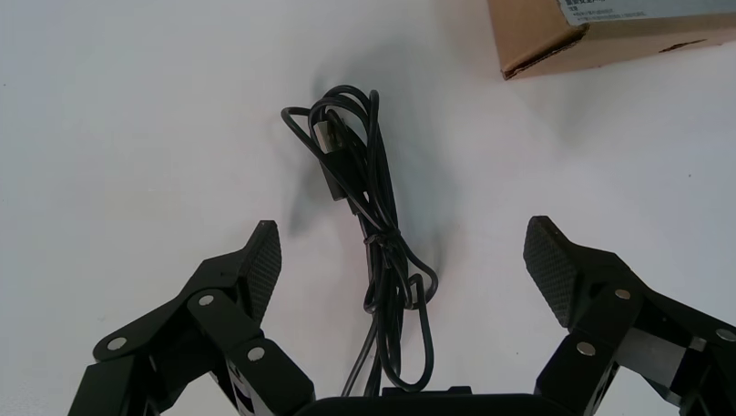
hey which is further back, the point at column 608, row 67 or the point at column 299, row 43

point at column 608, row 67

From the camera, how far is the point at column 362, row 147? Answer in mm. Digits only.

159

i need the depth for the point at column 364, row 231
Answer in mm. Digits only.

160

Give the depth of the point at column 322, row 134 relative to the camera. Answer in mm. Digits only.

153

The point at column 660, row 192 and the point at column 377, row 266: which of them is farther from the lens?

point at column 660, row 192

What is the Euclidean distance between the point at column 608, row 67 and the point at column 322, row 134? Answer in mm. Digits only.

165

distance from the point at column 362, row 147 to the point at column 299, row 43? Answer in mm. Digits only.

55

